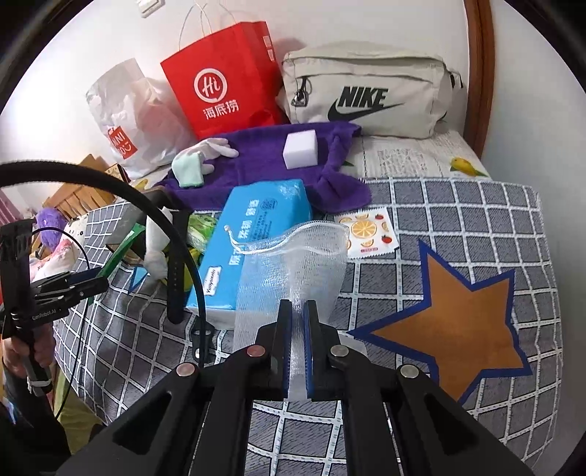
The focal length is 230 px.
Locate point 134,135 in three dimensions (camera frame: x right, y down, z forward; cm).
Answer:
(-39.3, -27.4, 38.6)

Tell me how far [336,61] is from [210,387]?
472 millimetres

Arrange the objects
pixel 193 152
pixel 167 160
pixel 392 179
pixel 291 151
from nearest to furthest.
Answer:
pixel 392 179 < pixel 291 151 < pixel 193 152 < pixel 167 160

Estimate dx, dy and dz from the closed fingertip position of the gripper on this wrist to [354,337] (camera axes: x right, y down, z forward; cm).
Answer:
(4.7, 3.8, 4.6)

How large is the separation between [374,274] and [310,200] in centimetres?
11.4

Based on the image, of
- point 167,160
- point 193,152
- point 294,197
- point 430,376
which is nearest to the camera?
point 430,376

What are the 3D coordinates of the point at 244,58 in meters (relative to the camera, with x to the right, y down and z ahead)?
(-0.102, -0.364, 0.307)

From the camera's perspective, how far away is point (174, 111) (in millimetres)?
455

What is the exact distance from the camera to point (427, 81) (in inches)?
10.96

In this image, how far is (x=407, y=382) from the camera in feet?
0.183

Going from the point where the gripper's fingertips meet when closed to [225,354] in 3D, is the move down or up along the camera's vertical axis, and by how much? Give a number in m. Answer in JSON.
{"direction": "down", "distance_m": 0.066}

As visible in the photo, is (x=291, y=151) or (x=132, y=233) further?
(x=291, y=151)

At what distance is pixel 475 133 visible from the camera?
0.408m

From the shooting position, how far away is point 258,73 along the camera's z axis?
33.5 cm

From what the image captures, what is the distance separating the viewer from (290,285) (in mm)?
121

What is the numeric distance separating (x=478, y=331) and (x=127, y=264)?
487 mm

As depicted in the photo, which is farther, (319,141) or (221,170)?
(221,170)

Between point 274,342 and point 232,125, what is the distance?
1.635 feet

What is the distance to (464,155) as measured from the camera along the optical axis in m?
0.308

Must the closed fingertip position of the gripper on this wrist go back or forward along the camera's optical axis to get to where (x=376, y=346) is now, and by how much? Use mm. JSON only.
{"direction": "forward", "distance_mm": 37}

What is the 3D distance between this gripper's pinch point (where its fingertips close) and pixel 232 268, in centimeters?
7.6

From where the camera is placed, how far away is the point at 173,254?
228 mm

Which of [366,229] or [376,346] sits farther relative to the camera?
[366,229]

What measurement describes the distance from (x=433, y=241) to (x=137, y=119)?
62.1 centimetres

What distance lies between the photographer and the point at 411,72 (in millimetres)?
279

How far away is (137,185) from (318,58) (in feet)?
1.798

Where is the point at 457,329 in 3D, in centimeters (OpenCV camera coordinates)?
(14.3, 7.2, 15.5)
